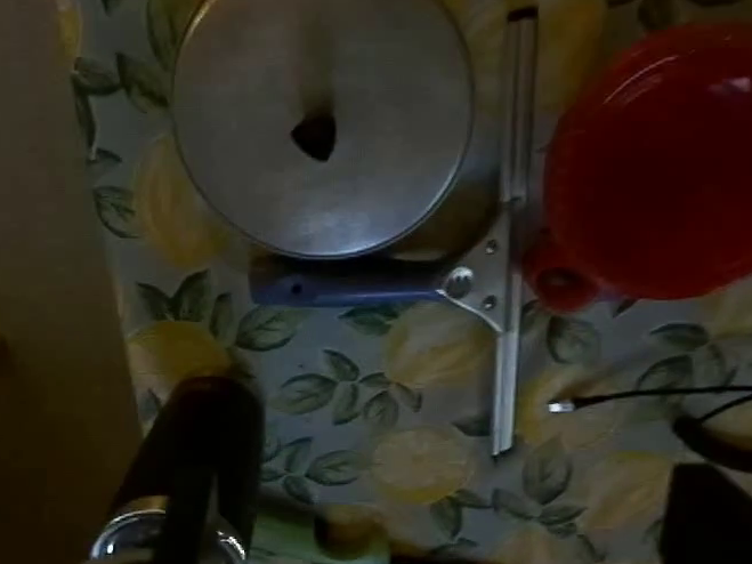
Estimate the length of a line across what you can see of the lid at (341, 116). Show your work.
Actual span ≈ 15.3 cm
Edge pixels: (174, 116), (471, 116)
Apparent span = 471 - 174 = 297 px
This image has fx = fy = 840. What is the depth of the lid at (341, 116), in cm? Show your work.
Distance from the camera = focal length * actual span / apparent span = 840 * 15.3 / 297 = 43.3 cm
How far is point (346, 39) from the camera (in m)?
0.406
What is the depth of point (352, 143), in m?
0.433
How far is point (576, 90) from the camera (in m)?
0.473
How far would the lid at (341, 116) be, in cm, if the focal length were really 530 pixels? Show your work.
Distance from the camera = focal length * actual span / apparent span = 530 * 15.3 / 297 = 27.3 cm
